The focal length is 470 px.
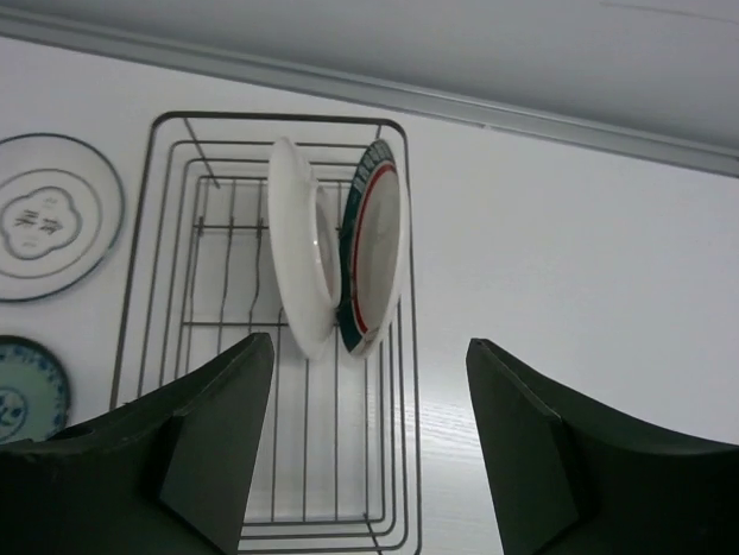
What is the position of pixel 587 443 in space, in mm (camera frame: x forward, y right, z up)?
(67, 32, -24)

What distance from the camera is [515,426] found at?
99mm

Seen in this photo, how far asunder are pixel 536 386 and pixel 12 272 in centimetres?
59.0

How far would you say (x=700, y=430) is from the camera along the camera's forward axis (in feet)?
1.68

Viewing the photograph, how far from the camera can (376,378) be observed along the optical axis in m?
0.50

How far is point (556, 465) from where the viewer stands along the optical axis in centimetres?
7.7

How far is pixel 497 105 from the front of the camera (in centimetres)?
61.8

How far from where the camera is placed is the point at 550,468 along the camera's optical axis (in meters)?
0.08

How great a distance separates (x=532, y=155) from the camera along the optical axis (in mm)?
599

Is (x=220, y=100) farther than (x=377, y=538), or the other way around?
(x=220, y=100)

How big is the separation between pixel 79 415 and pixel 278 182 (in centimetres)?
33.5

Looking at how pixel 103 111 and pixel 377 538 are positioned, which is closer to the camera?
pixel 377 538

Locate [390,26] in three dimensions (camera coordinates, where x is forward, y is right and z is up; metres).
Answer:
(0.553, 0.025, 0.298)

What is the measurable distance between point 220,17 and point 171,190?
0.23m

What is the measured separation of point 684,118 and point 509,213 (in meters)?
0.28

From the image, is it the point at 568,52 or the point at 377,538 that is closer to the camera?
the point at 377,538

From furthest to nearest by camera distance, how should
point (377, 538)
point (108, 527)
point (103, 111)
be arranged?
point (103, 111) → point (377, 538) → point (108, 527)

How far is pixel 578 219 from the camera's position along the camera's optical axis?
22.70 inches

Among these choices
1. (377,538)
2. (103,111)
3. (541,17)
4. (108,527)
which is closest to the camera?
(108,527)

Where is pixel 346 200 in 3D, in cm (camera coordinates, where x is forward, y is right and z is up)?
(55.4, -2.7, 9.1)

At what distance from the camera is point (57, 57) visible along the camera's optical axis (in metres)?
0.59

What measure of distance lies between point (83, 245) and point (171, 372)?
0.587 feet

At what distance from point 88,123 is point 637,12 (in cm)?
63.5
